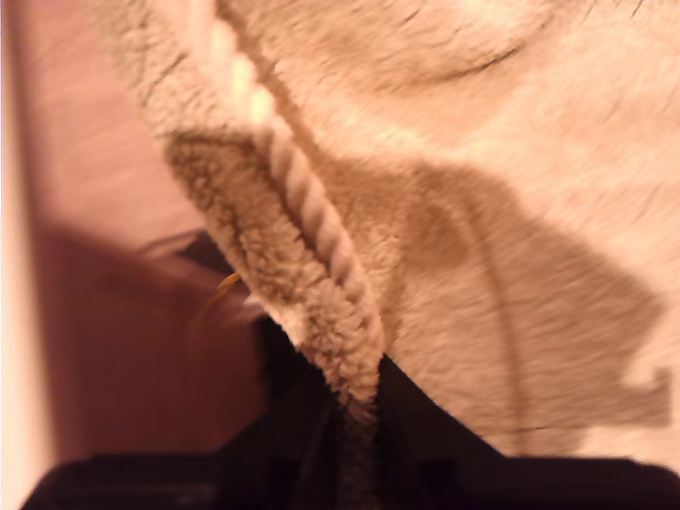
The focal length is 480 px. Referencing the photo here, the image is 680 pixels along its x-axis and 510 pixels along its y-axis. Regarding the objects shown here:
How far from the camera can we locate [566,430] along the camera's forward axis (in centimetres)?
16.0

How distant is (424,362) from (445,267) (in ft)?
0.115

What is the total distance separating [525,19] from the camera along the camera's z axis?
0.589 feet

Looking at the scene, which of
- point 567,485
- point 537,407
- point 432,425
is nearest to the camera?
point 567,485

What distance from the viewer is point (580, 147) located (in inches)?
6.89

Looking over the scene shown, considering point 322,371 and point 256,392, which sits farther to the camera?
point 256,392

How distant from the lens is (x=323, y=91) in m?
0.179

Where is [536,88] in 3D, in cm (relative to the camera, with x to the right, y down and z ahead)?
(7.0, -6.2, 18.1)

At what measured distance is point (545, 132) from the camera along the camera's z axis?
177mm

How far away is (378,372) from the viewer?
0.110 metres

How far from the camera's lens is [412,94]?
18.5 cm

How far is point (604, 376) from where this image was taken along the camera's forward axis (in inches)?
6.39

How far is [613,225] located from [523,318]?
4.5 centimetres

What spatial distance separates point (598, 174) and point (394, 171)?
0.072m

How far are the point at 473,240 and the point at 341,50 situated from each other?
86 millimetres

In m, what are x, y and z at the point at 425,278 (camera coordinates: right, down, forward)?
(0.029, 0.009, 0.177)

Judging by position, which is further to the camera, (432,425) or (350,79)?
(350,79)

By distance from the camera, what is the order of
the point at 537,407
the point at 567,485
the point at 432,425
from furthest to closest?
the point at 537,407 > the point at 432,425 > the point at 567,485

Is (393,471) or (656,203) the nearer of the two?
(393,471)

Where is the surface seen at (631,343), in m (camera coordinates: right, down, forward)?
(0.095, 0.030, 0.163)

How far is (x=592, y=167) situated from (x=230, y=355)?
15.3 cm

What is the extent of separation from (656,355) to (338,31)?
0.518 feet

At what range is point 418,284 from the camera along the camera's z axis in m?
0.177
